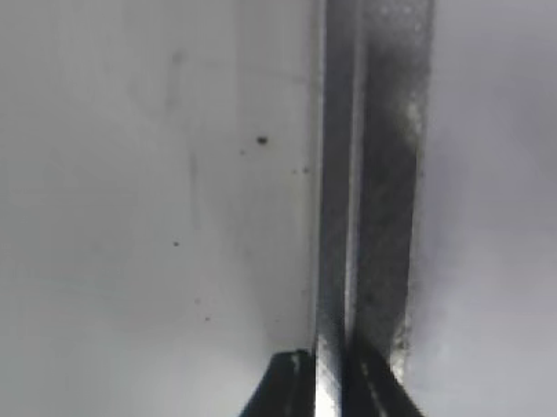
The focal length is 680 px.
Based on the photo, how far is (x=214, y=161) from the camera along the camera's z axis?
11.1cm

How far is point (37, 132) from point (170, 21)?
0.03 metres

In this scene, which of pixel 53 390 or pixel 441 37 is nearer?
pixel 441 37

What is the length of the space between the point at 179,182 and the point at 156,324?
0.03m

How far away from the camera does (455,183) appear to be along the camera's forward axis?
109 mm

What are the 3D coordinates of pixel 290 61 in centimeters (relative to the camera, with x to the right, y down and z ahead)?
(0.2, -2.3, 10.5)

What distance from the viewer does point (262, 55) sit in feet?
0.34

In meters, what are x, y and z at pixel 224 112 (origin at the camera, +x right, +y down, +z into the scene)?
(-0.009, -0.015, 0.108)

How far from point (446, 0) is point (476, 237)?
38mm

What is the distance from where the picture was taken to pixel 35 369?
0.13 meters

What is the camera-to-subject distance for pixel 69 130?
11.1cm

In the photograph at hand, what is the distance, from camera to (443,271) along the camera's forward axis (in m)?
0.11

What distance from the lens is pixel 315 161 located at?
0.11 metres

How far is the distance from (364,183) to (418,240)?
0.045ft

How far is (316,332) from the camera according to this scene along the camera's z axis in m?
0.12

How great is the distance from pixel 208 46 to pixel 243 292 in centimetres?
4.2

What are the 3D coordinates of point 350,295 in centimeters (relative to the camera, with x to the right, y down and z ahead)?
(1.2, 1.5, 11.6)

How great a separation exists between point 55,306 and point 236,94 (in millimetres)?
50

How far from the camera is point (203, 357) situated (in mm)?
124
